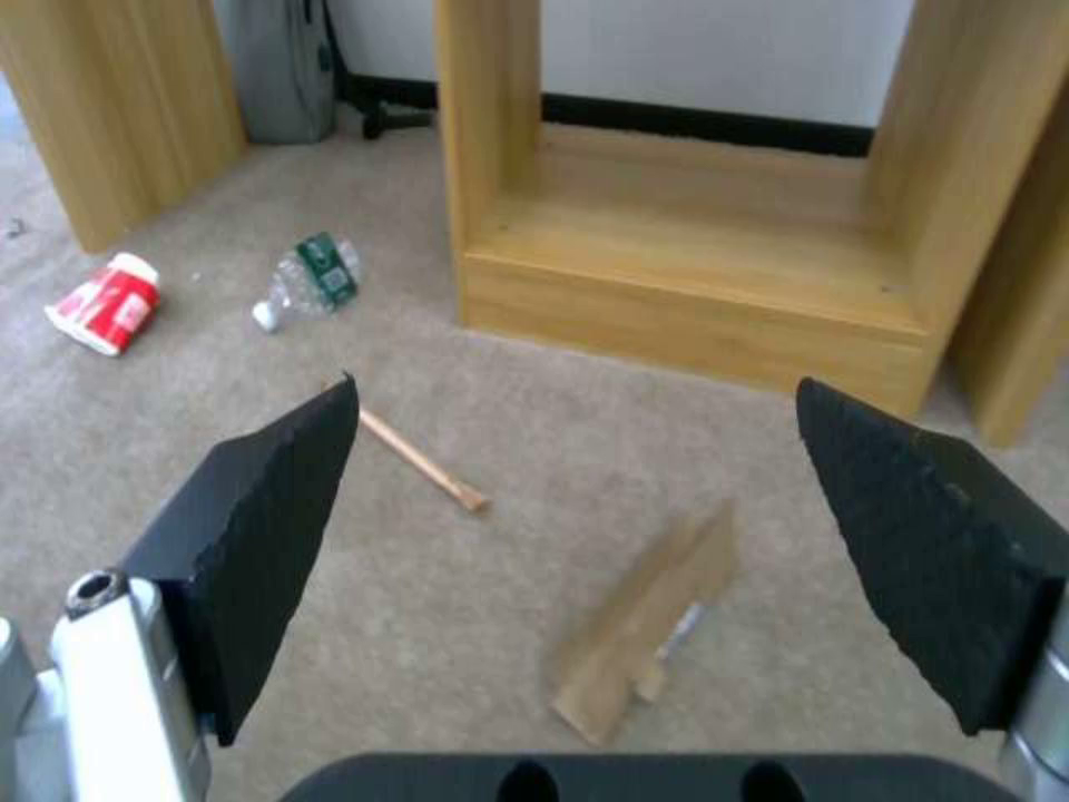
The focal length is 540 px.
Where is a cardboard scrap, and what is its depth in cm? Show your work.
Pixel: (646, 629)
Edges: (558, 715), (738, 533)
Apparent span = sqrt((738 - 558)^2 + (715 - 533)^2) = 256 px
Physical span: about 21.3 cm
Distance = focal length * physical span / apparent span = 540 * 21.3 / 256 = 44.9 cm
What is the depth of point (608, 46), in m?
1.131
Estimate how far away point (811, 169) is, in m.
0.856
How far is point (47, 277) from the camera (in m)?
0.849
